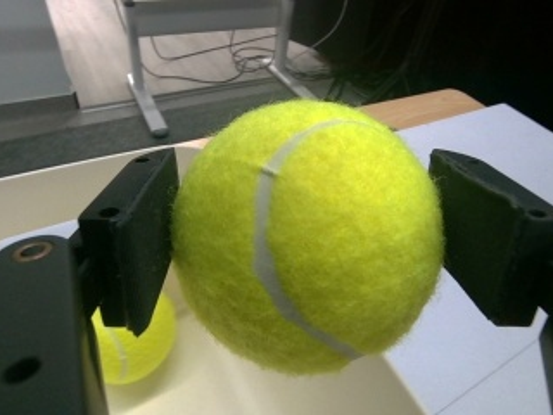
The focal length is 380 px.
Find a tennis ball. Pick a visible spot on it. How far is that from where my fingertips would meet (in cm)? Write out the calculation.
Where the fingertips would meet: at (294, 191), depth ≈ 10.8 cm
Tennis ball: at (306, 236), depth ≈ 7.5 cm
Ahead = object depth - fingertip depth = 7.5 - 10.8 = -3.3 cm
Right of the fingertips ≈ 0.1 cm
Down from the fingertips ≈ 1.0 cm
Straight-line distance = √(ahead² + right² + down²) = √((-3.3)² + 0.1² + 1.0²) = 3.4 cm
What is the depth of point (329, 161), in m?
0.08
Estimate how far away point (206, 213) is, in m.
0.08
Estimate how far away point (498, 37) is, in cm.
130.2
